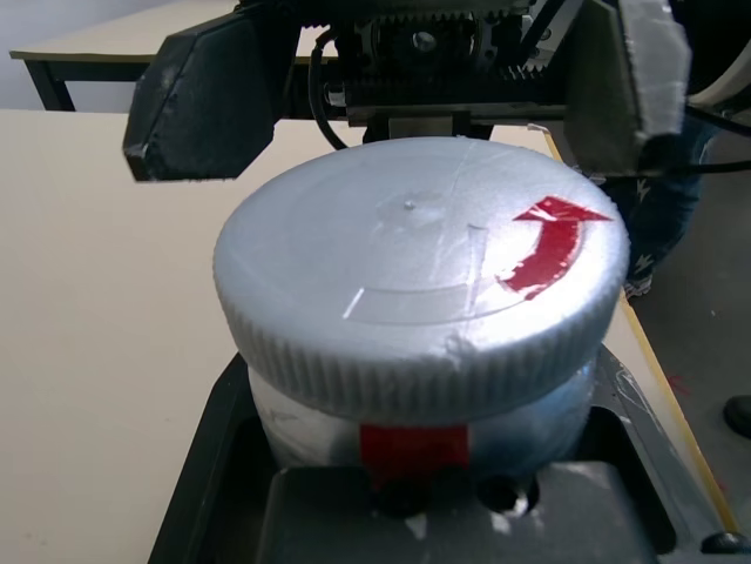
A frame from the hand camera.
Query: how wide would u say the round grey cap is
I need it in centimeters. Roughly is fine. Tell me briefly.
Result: Somewhere near 6 centimeters.
